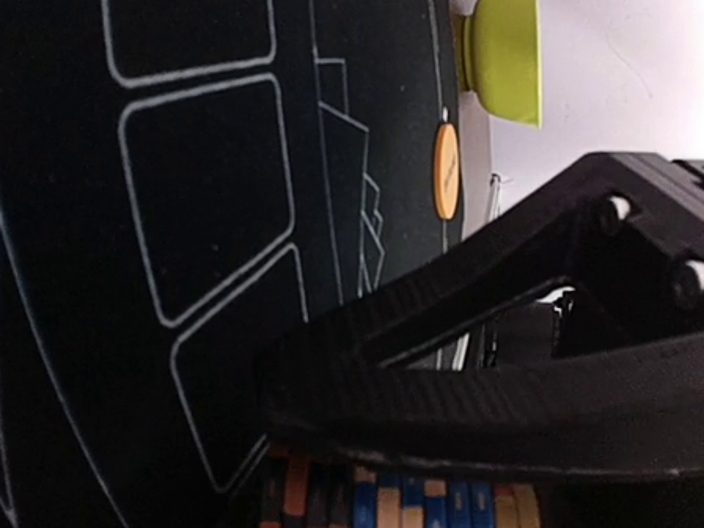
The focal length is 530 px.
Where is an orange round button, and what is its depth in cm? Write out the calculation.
Pixel: (448, 154)
Endpoints: (447, 123), (447, 219)
Size in the image = 219 - 123 = 96 px
True size ≈ 4.8 cm
Distance from the camera = focal length * true size / size in the image = 530 * 4.8 / 96 = 26.5 cm
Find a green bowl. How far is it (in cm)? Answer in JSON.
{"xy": [500, 36], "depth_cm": 32.4}
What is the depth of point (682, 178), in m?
0.094
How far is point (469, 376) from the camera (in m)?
0.064
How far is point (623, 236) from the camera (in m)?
0.086
